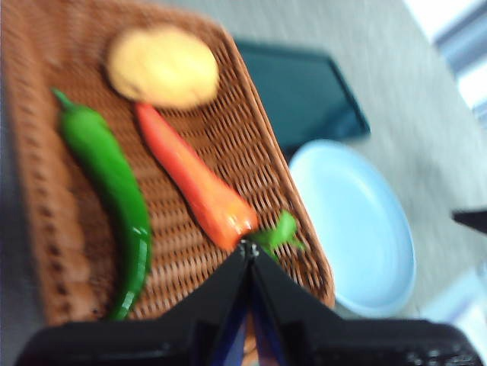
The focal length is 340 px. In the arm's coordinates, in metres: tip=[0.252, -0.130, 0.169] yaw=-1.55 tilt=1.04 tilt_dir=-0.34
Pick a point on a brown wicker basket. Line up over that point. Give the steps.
Brown wicker basket: at (55, 42)
Where the gripper would land: (132, 335)
Error right in the image ≈ -0.107 m
Error up in the image ≈ 0.202 m
Image right, in the arm's axes = (cos(yaw), sin(yaw)) = (cos(-1.55), sin(-1.55)) = (0.021, -1.000)
Image up, in the arm's axes = (-sin(yaw), cos(yaw)) = (1.000, 0.021)
Move = error right × image right + error up × image up = -0.107 × (0.021, -1.000) + 0.202 × (1.000, 0.021) = (0.200, 0.111) m
New position = tip + move = (0.252, -0.130) + (0.200, 0.111) = (0.452, -0.019) m
Distance to move = √(0.200² + 0.111²) = 0.229 m
Lined up to begin with (within 0.02 m)? 0.229 ≥ 0.02, so no
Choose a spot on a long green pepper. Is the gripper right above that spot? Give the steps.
Long green pepper: at (90, 140)
Where the gripper would land: (132, 335)
Error right in the image ≈ -0.061 m
Error up in the image ≈ 0.113 m
Image right, in the arm's axes = (cos(yaw), sin(yaw)) = (cos(-1.55), sin(-1.55)) = (0.021, -1.000)
Image up, in the arm's axes = (-sin(yaw), cos(yaw)) = (1.000, 0.021)
Move = error right × image right + error up × image up = -0.061 × (0.021, -1.000) + 0.113 × (1.000, 0.021) = (0.112, 0.063) m
New position = tip + move = (0.252, -0.130) + (0.112, 0.063) = (0.364, -0.067) m
Distance to move = √(0.112² + 0.063²) = 0.129 m
Lined up (within 0.02 m)? 0.129 ≥ 0.02, so no
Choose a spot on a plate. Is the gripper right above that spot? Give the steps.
Plate: at (355, 213)
Where the gripper would land: (132, 335)
Error right in the image ≈ 0.252 m
Error up in the image ≈ 0.165 m
Image right, in the arm's axes = (cos(yaw), sin(yaw)) = (cos(-1.55), sin(-1.55)) = (0.021, -1.000)
Image up, in the arm's axes = (-sin(yaw), cos(yaw)) = (1.000, 0.021)
Move = error right × image right + error up × image up = 0.252 × (0.021, -1.000) + 0.165 × (1.000, 0.021) = (0.170, -0.249) m
New position = tip + move = (0.252, -0.130) + (0.170, -0.249) = (0.422, -0.379) m
Distance to move = √(0.170² + (-0.249)²) = 0.301 m
Lined up (within 0.02 m)? 0.301 ≥ 0.02, so no
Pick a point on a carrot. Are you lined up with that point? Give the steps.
Carrot: at (222, 213)
Where the gripper would land: (132, 335)
Error right in the image ≈ 0.042 m
Error up in the image ≈ 0.084 m
Image right, in the arm's axes = (cos(yaw), sin(yaw)) = (cos(-1.55), sin(-1.55)) = (0.021, -1.000)
Image up, in the arm's axes = (-sin(yaw), cos(yaw)) = (1.000, 0.021)
Move = error right × image right + error up × image up = 0.042 × (0.021, -1.000) + 0.084 × (1.000, 0.021) = (0.085, -0.040) m
New position = tip + move = (0.252, -0.130) + (0.085, -0.040) = (0.337, -0.170) m
Distance to move = √(0.085² + (-0.040)²) = 0.094 m
Lined up (within 0.02 m)? 0.094 ≥ 0.02, so no
